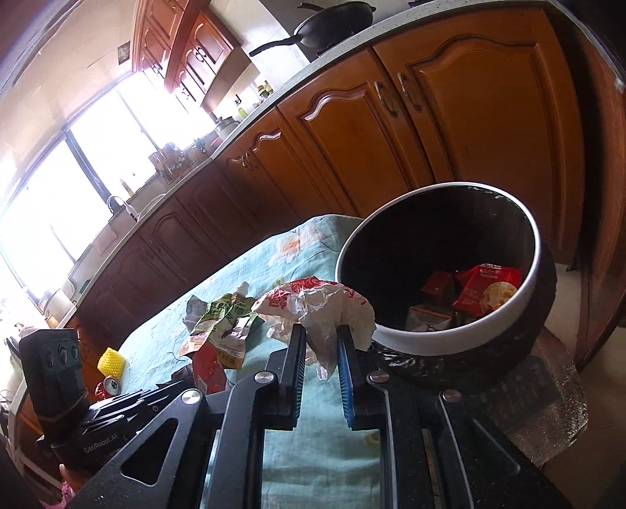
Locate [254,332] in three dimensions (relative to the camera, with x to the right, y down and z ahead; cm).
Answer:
(-7.6, 7.8, 28.0)

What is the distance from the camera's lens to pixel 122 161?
1427mm

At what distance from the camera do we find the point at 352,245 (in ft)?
0.867

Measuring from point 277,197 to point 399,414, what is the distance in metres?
1.315

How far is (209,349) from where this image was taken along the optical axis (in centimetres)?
23.2

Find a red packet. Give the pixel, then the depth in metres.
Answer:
(489,290), 0.204 metres

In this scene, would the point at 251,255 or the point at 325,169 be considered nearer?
the point at 251,255

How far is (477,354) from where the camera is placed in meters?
0.135

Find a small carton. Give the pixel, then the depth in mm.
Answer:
(427, 317), 224 mm

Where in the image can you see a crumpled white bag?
(325, 305)

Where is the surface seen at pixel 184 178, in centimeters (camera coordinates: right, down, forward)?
(-88.7, -59.6, 135.1)

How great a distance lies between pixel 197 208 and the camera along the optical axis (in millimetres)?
1439

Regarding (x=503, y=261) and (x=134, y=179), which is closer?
(x=503, y=261)

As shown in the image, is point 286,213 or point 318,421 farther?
point 286,213

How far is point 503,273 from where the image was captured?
0.653ft

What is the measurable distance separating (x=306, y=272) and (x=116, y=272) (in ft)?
5.205

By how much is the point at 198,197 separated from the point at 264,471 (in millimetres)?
1624

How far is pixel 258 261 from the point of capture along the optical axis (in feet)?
1.391

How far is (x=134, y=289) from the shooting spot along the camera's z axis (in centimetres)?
127.8

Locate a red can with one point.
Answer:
(110, 386)

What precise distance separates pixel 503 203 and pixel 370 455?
25.0cm
